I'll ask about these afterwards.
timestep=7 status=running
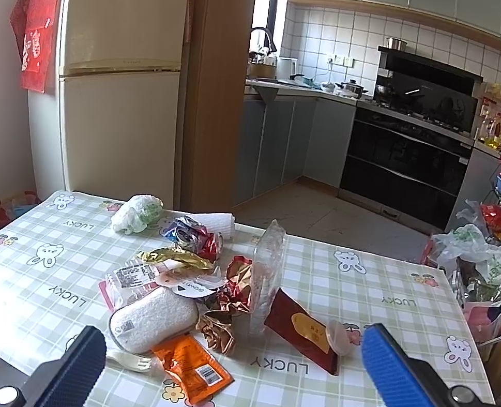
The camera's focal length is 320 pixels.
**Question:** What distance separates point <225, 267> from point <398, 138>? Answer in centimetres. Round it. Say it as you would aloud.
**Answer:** one hundred ninety-one centimetres

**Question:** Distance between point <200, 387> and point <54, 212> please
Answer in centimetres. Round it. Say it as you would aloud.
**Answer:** sixty-eight centimetres

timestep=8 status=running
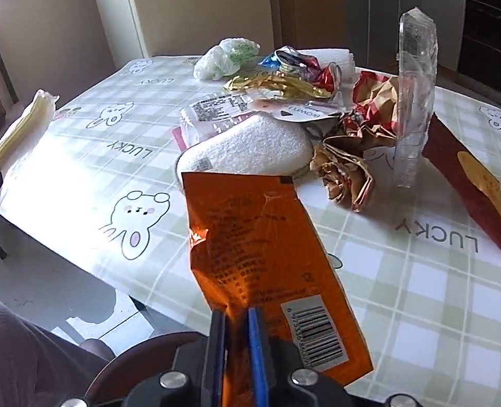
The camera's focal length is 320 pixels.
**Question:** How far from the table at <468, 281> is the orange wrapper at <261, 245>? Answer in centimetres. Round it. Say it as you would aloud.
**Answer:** twenty-one centimetres

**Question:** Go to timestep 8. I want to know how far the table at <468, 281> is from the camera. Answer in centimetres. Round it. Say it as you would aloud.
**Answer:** twenty-three centimetres

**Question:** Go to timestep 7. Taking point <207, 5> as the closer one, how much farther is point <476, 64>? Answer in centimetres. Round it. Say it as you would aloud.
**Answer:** ninety-three centimetres

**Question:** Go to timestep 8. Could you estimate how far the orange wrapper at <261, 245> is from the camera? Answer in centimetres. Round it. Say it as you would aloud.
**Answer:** fourteen centimetres

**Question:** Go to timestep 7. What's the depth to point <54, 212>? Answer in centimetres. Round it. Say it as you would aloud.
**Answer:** seventy-nine centimetres

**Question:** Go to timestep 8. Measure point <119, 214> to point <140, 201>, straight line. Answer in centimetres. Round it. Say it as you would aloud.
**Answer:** three centimetres

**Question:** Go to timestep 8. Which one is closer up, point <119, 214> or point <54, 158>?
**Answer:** point <119, 214>

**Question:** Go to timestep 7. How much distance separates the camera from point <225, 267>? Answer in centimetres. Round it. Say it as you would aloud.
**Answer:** sixty-seven centimetres

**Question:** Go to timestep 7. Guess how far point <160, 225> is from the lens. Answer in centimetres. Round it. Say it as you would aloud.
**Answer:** eighty centimetres

